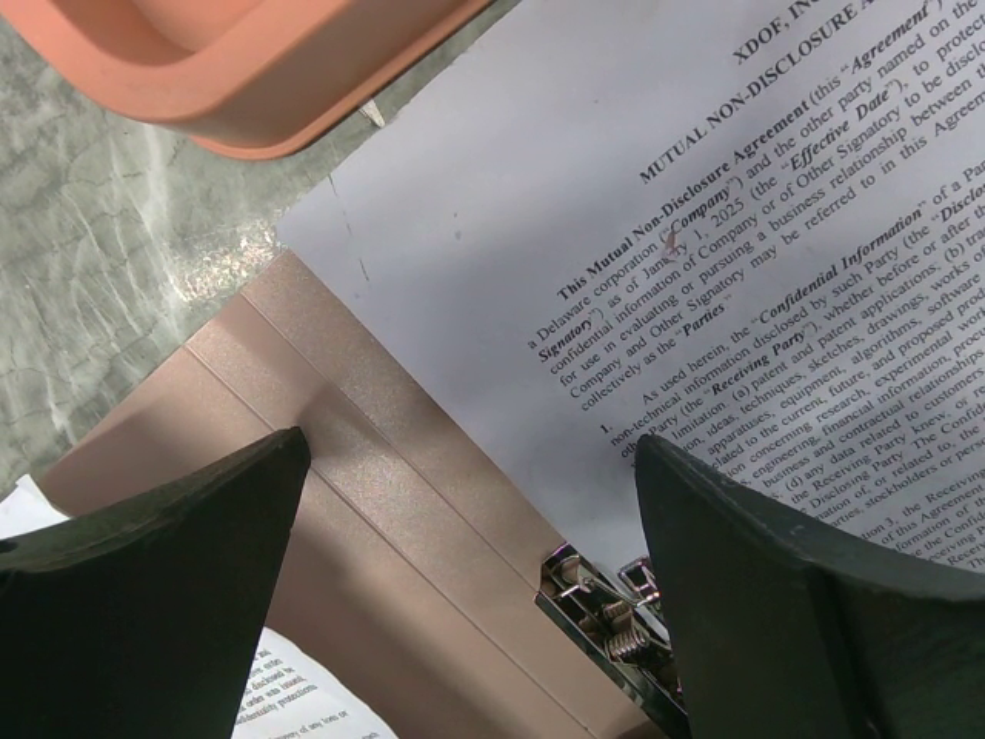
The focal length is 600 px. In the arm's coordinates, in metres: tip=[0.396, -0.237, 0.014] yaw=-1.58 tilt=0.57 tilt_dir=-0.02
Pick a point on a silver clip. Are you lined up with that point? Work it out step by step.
Silver clip: pixel (608, 618)
Spot straight below the gripper: (466, 442)
Offset right in the image ≈ 0.038 m
Offset up in the image ≈ -0.051 m
Image right, in the arm's axes = (cos(yaw), sin(yaw)) = (cos(-1.58), sin(-1.58)) = (-0.009, -1.000)
Image up, in the arm's axes = (-sin(yaw), cos(yaw)) = (1.000, -0.009)
Move = offset right × image right + offset up × image up = 0.038 × (-0.009, -1.000) + (-0.051) × (1.000, -0.009) = (-0.051, -0.038) m
New position = tip + move = (0.396, -0.237) + (-0.051, -0.038) = (0.345, -0.275) m
Length of the move = √((-0.051)² + (-0.038)²) = 0.064 m
Lined up (within 0.02 m)? 0.064 ≥ 0.02, so no
